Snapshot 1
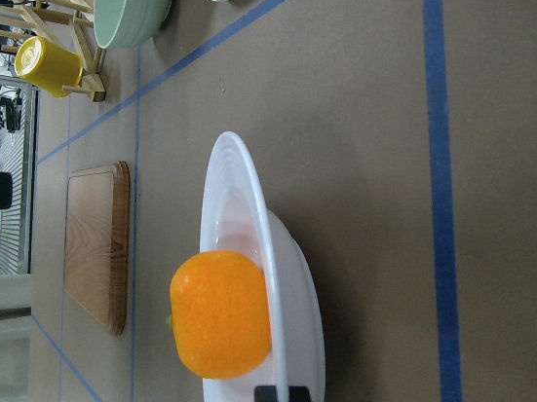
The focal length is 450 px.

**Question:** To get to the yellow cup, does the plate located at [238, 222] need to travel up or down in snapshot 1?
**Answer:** Up.

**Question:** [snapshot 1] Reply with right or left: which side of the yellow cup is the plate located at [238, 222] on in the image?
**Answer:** Right.

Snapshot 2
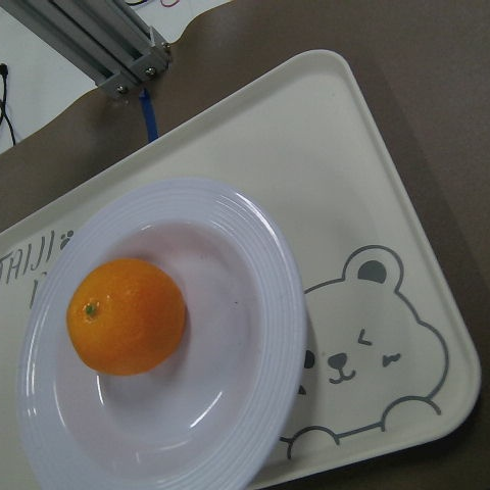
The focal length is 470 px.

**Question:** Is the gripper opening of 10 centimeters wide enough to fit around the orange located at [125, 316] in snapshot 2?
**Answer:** Yes.

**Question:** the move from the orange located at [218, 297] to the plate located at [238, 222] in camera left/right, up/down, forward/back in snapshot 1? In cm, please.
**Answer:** Right: 0.8 centimeters, up: 2.3 centimeters, forward: 7.5 centimeters.

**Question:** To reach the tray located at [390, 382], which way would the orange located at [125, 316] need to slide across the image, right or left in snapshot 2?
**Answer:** Right.

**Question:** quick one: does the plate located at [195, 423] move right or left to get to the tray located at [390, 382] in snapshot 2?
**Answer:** Right.

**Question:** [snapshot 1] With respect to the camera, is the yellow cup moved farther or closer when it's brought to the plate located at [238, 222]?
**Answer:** Closer.

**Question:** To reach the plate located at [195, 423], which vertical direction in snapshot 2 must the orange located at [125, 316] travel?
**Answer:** Down.

